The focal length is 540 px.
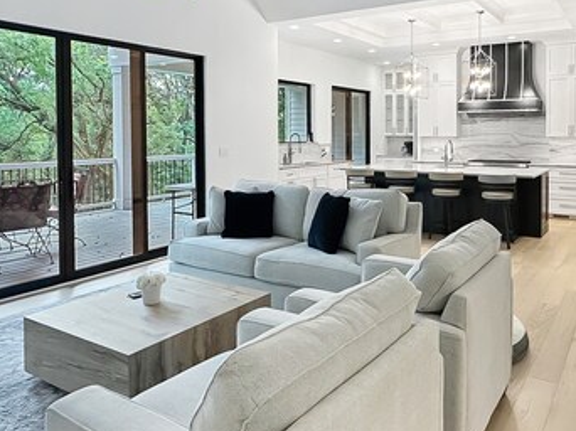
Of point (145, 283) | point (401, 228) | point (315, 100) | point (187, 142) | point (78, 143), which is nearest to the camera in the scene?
point (145, 283)

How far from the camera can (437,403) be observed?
168 centimetres

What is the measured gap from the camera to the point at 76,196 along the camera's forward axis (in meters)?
5.25

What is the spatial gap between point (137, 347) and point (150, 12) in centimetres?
409

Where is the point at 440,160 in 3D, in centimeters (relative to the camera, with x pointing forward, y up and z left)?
(973, 101, -282)

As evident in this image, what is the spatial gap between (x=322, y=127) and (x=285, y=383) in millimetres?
8829

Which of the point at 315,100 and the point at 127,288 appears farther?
the point at 315,100

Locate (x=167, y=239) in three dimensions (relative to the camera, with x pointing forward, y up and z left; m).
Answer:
(6.28, -0.27, 1.32)

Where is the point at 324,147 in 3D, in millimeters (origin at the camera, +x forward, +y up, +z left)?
(9685, 1228, -678)

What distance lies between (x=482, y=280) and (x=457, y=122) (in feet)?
26.1

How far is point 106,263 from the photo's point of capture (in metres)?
5.58

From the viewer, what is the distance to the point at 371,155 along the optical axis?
437 inches

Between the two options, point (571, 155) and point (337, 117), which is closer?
point (571, 155)

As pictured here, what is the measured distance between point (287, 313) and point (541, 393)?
1478 mm

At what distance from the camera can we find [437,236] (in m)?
7.13

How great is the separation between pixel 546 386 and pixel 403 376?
174 cm

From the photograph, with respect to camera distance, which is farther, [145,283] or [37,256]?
[37,256]

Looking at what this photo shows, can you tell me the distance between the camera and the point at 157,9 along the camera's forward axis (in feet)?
18.7

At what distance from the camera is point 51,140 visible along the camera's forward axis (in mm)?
5027

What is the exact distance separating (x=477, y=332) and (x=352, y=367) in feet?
3.05

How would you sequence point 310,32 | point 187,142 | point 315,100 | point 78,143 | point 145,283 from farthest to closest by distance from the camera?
point 315,100 > point 310,32 > point 187,142 > point 78,143 > point 145,283

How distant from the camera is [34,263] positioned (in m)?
5.26

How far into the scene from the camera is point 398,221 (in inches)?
168
